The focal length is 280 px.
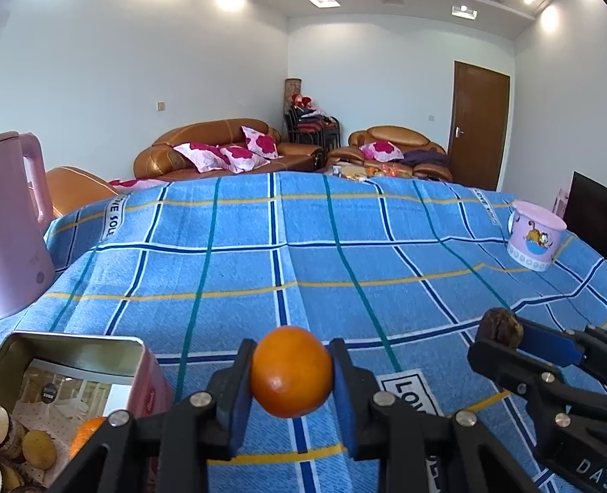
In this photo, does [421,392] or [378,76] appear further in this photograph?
[378,76]

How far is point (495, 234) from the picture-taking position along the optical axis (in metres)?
0.389

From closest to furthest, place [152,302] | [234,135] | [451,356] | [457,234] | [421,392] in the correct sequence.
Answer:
[421,392], [451,356], [152,302], [457,234], [234,135]

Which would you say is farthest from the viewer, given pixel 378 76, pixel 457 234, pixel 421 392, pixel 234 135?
pixel 378 76

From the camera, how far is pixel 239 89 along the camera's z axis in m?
3.056

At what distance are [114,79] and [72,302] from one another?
95.93 inches

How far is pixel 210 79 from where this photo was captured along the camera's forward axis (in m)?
2.587

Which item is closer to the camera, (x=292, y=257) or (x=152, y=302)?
(x=152, y=302)

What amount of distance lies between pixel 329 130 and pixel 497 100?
2.659 meters

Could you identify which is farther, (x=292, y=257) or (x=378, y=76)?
(x=378, y=76)

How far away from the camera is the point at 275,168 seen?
2518mm

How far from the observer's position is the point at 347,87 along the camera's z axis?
3694mm

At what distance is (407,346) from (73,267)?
369 mm

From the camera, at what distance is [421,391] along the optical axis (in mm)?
159

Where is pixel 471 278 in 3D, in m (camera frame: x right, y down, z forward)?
(0.196, 0.032, 0.279)

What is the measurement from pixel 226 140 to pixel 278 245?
106.41 inches

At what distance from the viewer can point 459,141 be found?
340.9 centimetres

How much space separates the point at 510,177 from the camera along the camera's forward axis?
3.167m

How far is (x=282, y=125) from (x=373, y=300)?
4291 mm

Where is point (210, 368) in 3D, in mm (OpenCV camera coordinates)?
(-65, 84, 171)

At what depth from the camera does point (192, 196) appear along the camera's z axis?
35.7 centimetres

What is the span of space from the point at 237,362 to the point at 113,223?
1.128 ft

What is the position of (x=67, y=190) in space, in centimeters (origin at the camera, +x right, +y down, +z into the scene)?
(-91.3, -25.4, 77.3)
